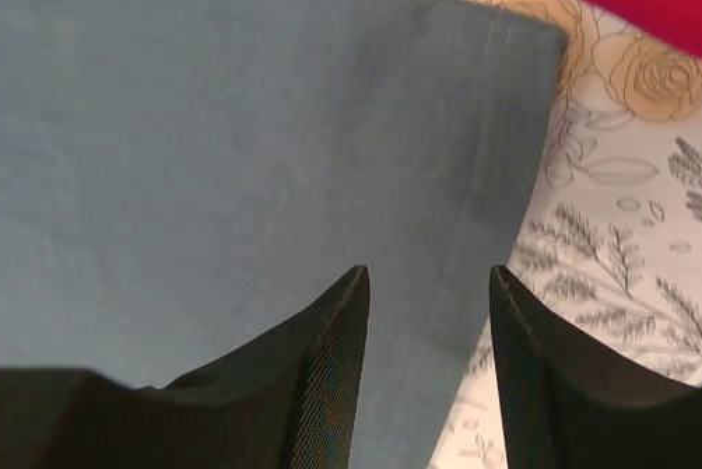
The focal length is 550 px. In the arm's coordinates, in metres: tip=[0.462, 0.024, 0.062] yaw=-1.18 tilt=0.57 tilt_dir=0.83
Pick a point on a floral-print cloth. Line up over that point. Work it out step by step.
Floral-print cloth: at (701, 231)
Spot straight below the gripper: (463, 217)
Gap right in the picture ~ 0.075 m
Gap up in the picture ~ 0.004 m
Picture right, in the arm's axes = (cos(yaw), sin(yaw)) = (cos(-1.18), sin(-1.18)) = (0.381, -0.925)
Picture up, in the arm's axes = (-sin(yaw), cos(yaw)) = (0.925, 0.381)
Move = gap right * picture right + gap up * picture up = 0.075 * (0.381, -0.925) + 0.004 * (0.925, 0.381) = (0.032, -0.068) m
Goal = tip + move = (0.462, 0.024) + (0.032, -0.068) = (0.494, -0.044) m
Distance to move = sqrt(0.032**2 + (-0.068)**2) = 0.075 m
Already lined up (within 0.02 m)? 0.075 >= 0.02, so no
